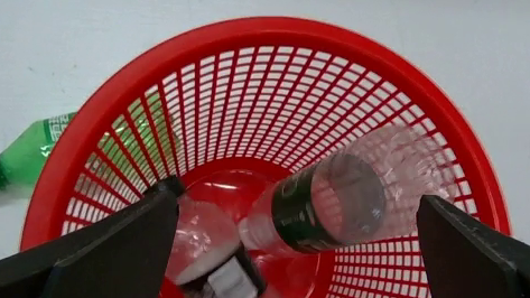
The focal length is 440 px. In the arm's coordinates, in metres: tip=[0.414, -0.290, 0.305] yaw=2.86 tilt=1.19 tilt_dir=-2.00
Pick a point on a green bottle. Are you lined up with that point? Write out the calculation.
Green bottle: at (19, 164)
Going straight down, the gripper lands at: (219, 242)
Gap right in the image ≈ -0.147 m
Gap up in the image ≈ 0.059 m
Image right, in the arm's axes = (cos(yaw), sin(yaw)) = (cos(2.86), sin(2.86)) = (-0.961, 0.278)
Image up, in the arm's axes = (-sin(yaw), cos(yaw)) = (-0.278, -0.961)
Move = gap right * image right + gap up * image up = -0.147 * (-0.961, 0.278) + 0.059 * (-0.278, -0.961) = (0.125, -0.098) m
Goal = tip + move = (0.414, -0.290) + (0.125, -0.098) = (0.539, -0.388) m
Distance to move = sqrt(0.125^2 + (-0.098)^2) = 0.159 m
Lined up (within 0.02 m)? 0.159 >= 0.02, so no
